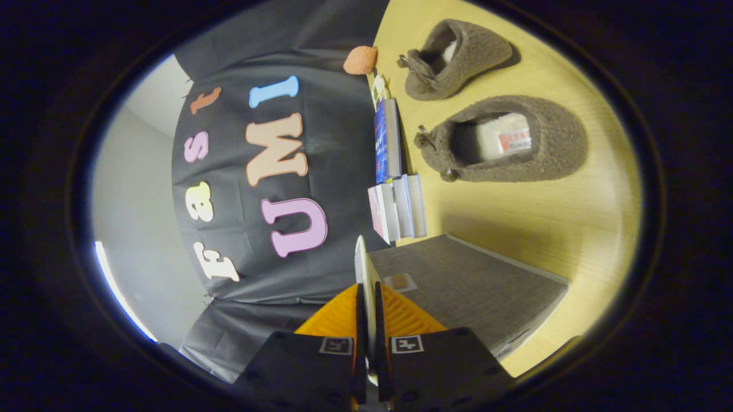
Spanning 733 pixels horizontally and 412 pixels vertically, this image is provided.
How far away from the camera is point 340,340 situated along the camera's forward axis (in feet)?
0.204

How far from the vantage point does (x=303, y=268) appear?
86.0 cm

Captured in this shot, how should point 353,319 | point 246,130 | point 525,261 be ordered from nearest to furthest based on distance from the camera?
point 353,319
point 525,261
point 246,130

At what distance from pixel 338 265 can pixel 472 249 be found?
751 mm

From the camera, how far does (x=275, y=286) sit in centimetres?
84.7

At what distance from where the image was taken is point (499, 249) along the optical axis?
20.7cm

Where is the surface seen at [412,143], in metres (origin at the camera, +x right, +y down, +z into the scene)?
(0.099, -0.194, 0.421)

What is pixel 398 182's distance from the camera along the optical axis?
0.439 m

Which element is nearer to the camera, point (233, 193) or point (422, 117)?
point (422, 117)

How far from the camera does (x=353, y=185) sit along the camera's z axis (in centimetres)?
84.1

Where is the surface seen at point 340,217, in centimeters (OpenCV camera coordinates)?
(-14.4, 1.9, 85.4)

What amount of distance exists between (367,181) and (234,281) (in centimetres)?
98.7

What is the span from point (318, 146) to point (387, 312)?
0.844 m

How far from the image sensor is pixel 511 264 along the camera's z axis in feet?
0.569

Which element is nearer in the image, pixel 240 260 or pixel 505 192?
pixel 505 192

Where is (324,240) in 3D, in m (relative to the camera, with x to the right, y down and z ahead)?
(-0.224, 0.144, 0.857)

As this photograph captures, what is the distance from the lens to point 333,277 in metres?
0.894

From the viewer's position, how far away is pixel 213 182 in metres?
0.700

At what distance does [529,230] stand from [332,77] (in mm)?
1083

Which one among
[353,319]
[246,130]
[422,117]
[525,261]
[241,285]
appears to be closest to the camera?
[353,319]

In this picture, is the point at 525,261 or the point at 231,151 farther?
the point at 231,151

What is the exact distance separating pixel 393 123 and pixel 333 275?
32.14 inches

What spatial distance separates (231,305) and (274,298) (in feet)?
1.090
